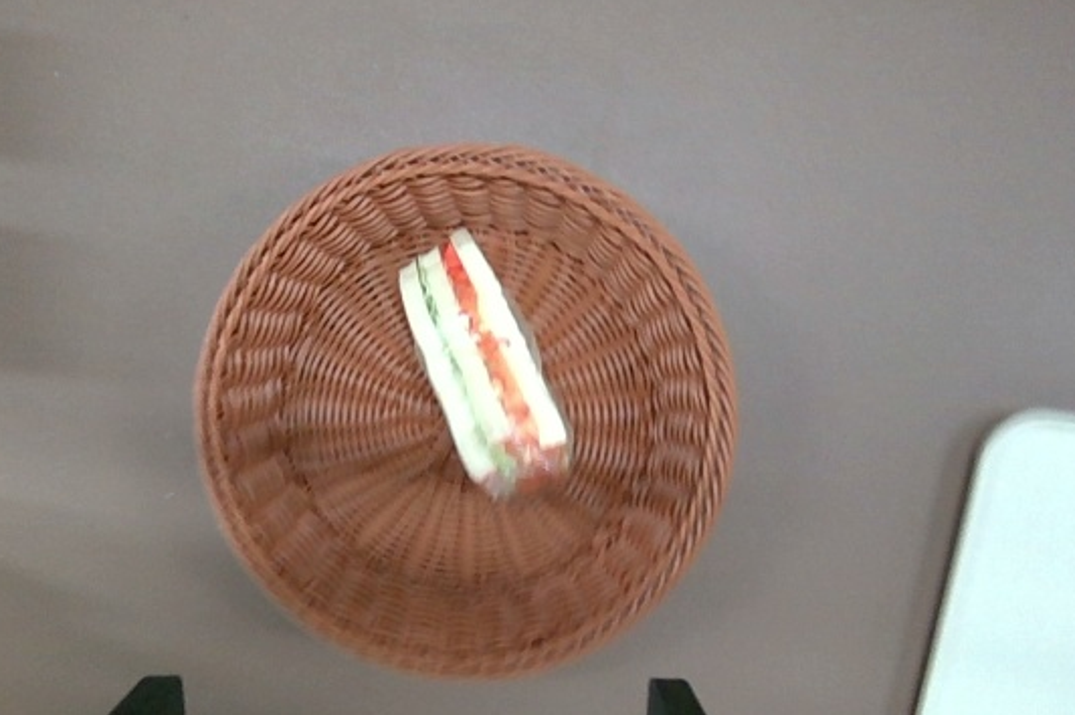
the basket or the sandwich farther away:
The basket
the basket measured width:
29.1 centimeters
